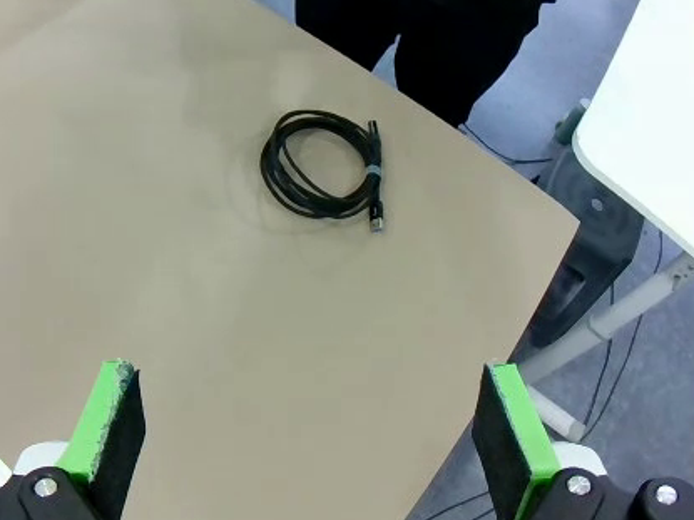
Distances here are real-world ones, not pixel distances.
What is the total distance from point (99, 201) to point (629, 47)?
85.5 cm

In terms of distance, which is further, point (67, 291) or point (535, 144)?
point (535, 144)

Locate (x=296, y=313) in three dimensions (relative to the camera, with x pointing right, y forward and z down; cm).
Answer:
(-4.7, 57.3, 5.1)

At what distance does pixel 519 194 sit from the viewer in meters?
0.693

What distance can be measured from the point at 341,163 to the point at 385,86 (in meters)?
0.136

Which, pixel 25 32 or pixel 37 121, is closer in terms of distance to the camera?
pixel 37 121

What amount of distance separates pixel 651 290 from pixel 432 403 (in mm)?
625

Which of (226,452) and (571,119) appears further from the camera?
(571,119)

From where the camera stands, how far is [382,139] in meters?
0.686

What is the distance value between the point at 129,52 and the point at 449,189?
414mm

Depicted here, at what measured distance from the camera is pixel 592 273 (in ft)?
4.471

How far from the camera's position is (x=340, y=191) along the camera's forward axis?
0.642 meters

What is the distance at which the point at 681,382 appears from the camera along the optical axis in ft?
5.479

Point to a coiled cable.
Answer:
(323, 164)

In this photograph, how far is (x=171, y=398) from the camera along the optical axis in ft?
1.675

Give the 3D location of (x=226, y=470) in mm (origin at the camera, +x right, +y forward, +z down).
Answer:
(-101, 494, 183)

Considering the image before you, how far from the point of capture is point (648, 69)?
88.7 centimetres

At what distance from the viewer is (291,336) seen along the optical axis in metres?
0.561
